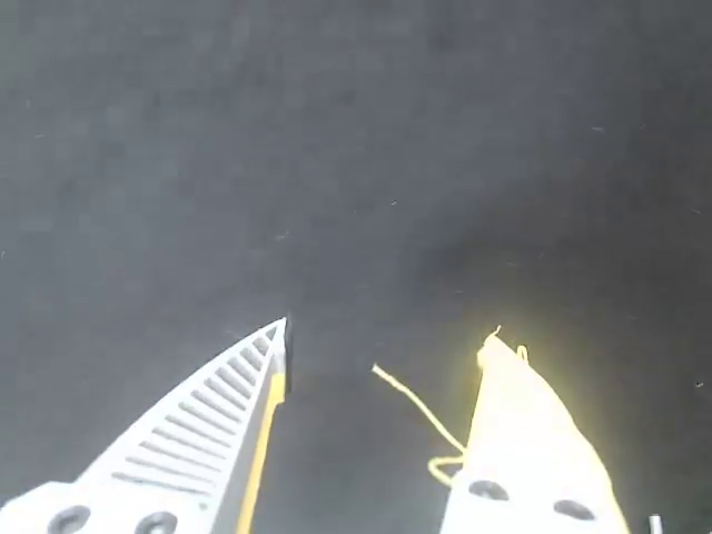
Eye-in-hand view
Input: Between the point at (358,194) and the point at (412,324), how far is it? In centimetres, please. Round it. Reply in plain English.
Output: ~6 cm
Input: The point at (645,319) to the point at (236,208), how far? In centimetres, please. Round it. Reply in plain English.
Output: ~17 cm
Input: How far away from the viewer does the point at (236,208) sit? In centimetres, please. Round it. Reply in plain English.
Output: Depth: 20 cm.
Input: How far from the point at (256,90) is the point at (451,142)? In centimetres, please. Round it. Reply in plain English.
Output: It's about 8 cm.
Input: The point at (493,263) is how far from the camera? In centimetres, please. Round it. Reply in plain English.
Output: That's 20 cm.
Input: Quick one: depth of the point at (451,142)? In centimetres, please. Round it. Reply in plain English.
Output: Roughly 19 cm.
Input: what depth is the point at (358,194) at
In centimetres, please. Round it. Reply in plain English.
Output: 20 cm or so.
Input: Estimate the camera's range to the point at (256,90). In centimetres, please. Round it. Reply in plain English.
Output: It's roughly 19 cm from the lens.
